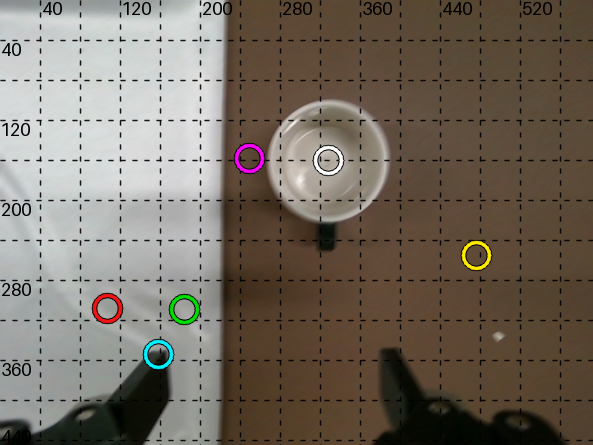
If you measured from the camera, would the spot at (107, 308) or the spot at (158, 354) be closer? spot at (158, 354)
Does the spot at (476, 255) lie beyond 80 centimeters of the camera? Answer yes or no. No
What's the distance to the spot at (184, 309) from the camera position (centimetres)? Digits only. 39.1
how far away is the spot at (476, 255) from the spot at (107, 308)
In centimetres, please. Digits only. 40.2
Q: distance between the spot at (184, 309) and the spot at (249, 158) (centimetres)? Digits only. 17.8
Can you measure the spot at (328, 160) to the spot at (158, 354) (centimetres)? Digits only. 26.4
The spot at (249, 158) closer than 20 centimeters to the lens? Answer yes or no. No
